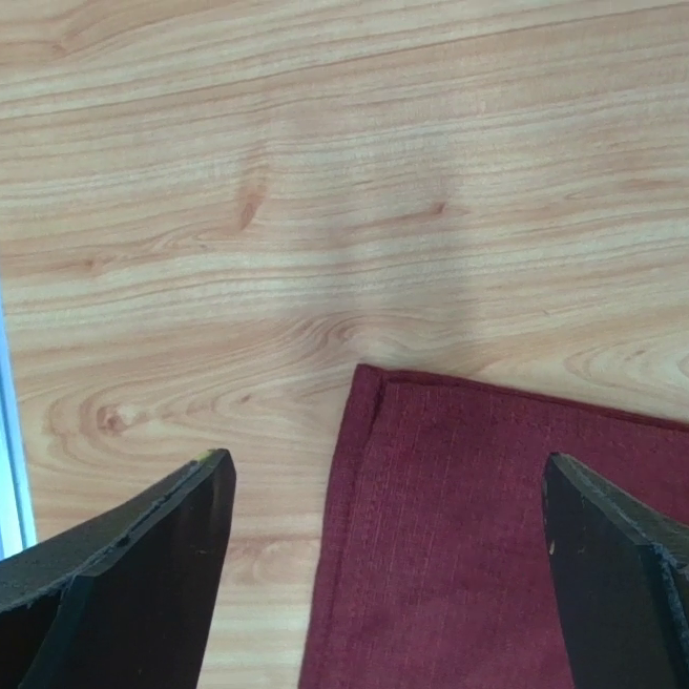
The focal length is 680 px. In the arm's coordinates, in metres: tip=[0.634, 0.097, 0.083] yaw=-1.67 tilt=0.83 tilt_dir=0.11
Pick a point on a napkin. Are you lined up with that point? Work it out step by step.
Napkin: pixel (498, 552)
Spot straight below the gripper: (433, 433)
Offset right in the picture ≈ 0.021 m
Offset up in the picture ≈ -0.037 m
Picture right, in the arm's axes = (cos(yaw), sin(yaw)) = (cos(-1.67), sin(-1.67)) = (-0.099, -0.995)
Picture up, in the arm's axes = (-sin(yaw), cos(yaw)) = (0.995, -0.099)
Move = offset right * picture right + offset up * picture up = 0.021 * (-0.099, -0.995) + (-0.037) * (0.995, -0.099) = (-0.039, -0.017) m
New position = tip + move = (0.634, 0.097) + (-0.039, -0.017) = (0.595, 0.080) m
Distance to move = sqrt((-0.039)^2 + (-0.017)^2) = 0.043 m
Lined up (within 0.02 m)? 0.043 >= 0.02, so no
